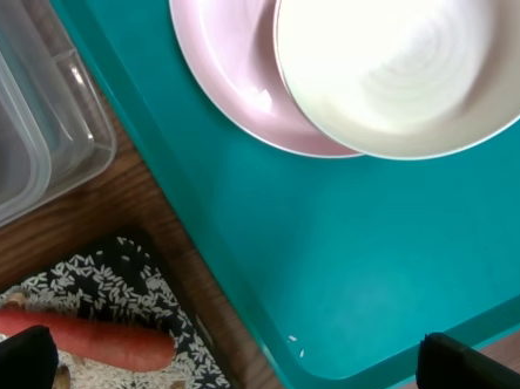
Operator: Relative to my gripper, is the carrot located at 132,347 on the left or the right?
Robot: left
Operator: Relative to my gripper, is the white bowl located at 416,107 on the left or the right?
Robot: right
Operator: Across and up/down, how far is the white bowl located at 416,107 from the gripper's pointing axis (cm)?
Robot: 9.7 to the right and 3.3 up
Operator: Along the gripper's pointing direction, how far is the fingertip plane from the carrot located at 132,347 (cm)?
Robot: 11.2
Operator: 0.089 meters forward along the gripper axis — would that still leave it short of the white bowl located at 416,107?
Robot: Yes
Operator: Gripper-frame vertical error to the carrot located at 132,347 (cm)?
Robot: 11.6 down
